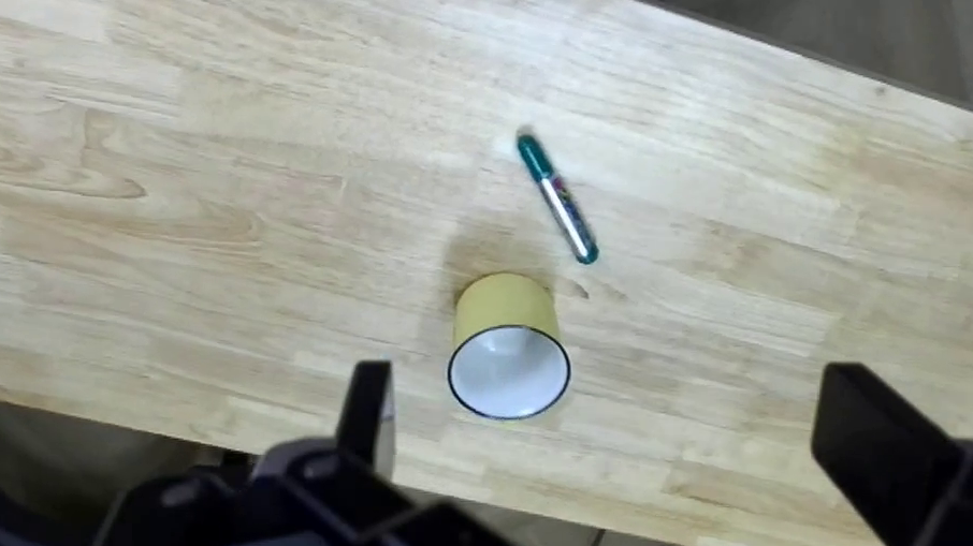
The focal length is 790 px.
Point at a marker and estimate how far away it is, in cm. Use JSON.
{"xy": [547, 177], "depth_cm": 59.7}
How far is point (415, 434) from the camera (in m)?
0.77
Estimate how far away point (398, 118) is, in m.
0.59
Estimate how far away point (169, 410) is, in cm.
75.5
